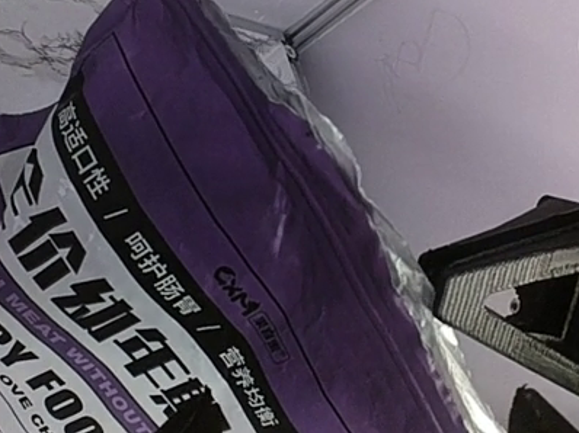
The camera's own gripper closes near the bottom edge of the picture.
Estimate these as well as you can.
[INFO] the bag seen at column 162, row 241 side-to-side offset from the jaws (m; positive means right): -0.07
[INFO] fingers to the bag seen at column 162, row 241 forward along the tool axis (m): 0.06
